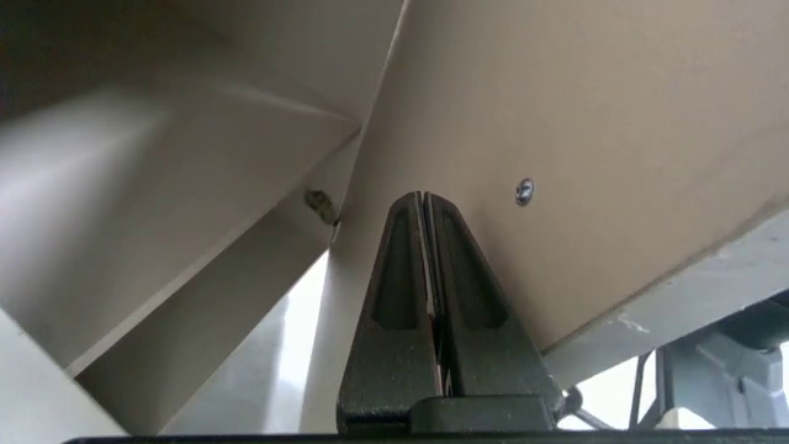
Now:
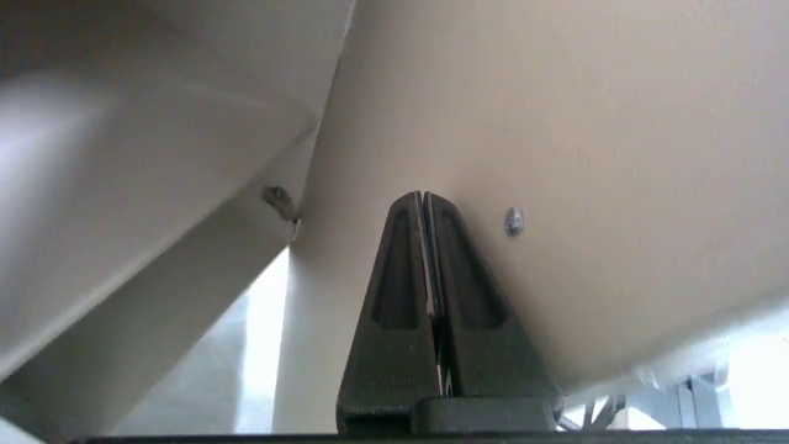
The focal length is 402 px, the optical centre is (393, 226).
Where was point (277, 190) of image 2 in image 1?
[319, 194]
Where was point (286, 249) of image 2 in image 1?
[326, 252]
